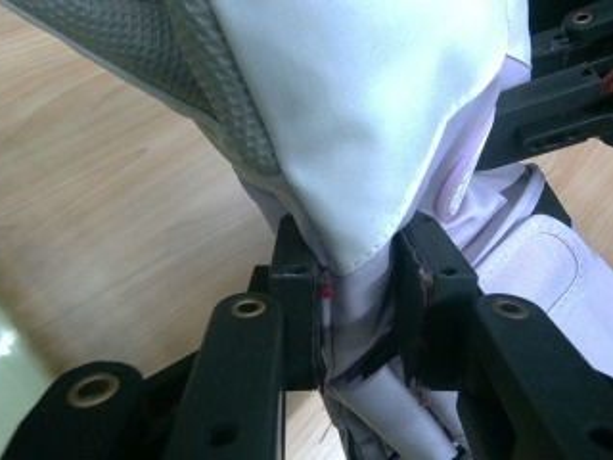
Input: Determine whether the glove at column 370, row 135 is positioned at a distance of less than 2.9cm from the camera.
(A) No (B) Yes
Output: (A) No
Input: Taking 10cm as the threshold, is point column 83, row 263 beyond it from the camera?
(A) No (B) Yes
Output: (B) Yes
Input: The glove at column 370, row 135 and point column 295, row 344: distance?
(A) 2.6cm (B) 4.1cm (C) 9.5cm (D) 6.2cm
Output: (B) 4.1cm
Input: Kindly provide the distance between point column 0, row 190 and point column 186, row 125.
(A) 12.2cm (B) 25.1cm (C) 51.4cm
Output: (A) 12.2cm
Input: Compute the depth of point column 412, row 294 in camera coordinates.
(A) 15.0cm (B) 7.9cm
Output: (B) 7.9cm
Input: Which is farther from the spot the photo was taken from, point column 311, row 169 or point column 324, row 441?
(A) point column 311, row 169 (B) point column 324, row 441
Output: (B) point column 324, row 441
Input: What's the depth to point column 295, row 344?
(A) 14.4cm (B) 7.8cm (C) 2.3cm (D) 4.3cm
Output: (B) 7.8cm
